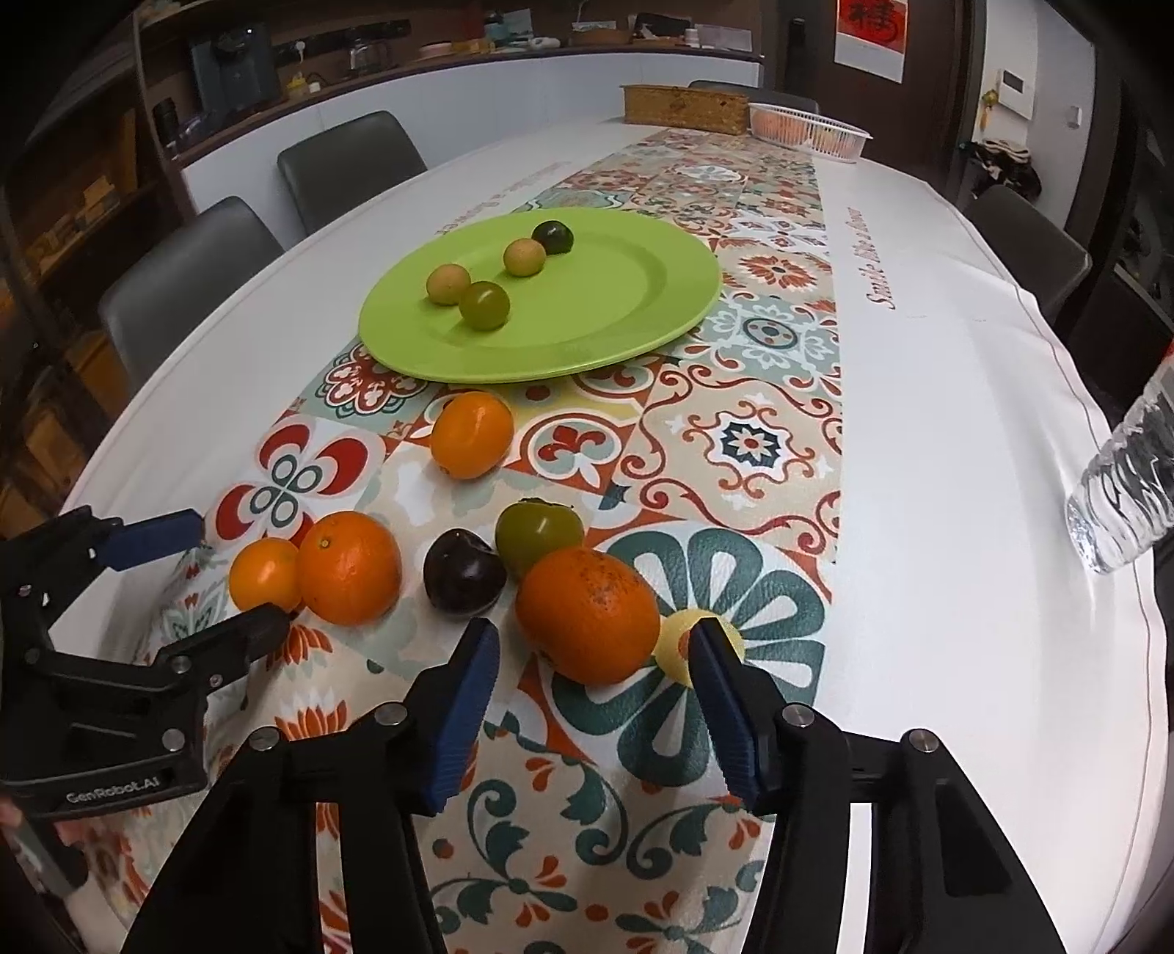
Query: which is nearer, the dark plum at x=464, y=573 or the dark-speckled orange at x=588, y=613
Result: The dark-speckled orange
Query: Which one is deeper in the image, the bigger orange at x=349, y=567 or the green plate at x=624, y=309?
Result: The green plate
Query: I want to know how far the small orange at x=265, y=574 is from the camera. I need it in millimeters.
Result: 132 millimeters
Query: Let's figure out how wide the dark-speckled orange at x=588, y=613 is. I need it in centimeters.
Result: 4.0 centimeters
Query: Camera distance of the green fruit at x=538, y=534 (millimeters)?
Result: 138 millimeters
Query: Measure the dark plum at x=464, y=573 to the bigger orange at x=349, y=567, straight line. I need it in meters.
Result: 0.038 meters
